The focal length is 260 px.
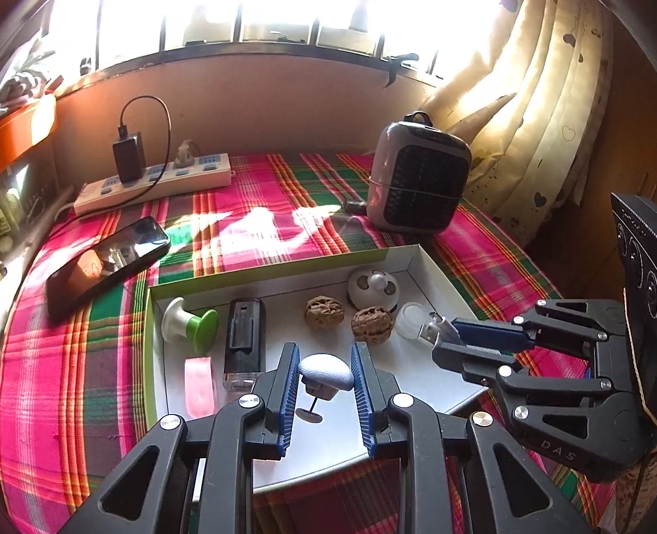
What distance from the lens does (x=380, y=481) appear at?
0.404 ft

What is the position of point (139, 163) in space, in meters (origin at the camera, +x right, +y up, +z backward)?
(-0.263, 0.150, -0.279)

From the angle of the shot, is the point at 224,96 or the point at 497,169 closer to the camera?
the point at 224,96

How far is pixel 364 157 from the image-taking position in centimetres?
51.6

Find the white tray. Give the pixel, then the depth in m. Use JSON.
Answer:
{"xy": [435, 270], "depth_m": 0.226}

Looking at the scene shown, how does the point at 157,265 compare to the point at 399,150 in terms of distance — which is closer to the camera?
the point at 157,265

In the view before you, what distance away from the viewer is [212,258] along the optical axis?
0.236m

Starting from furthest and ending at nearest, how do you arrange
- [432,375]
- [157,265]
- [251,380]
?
[157,265], [432,375], [251,380]

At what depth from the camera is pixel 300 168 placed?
0.419 metres

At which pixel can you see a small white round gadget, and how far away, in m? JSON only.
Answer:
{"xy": [373, 288], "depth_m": 0.214}

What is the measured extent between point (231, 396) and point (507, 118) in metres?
0.709

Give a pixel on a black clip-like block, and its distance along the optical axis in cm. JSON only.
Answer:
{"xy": [244, 335], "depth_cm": 16.1}

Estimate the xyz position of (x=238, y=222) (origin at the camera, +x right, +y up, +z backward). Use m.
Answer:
(-0.101, 0.051, -0.282)

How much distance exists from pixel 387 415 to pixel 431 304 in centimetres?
18.4

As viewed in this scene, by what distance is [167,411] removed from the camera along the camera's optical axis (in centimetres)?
12.8

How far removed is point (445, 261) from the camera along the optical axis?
0.972 ft

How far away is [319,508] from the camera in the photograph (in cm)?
10.6

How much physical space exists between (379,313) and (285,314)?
0.074 metres

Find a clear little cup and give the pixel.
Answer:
(412, 320)

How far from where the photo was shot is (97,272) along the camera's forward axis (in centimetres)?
18.5

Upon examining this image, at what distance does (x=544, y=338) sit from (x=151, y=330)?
25.5cm
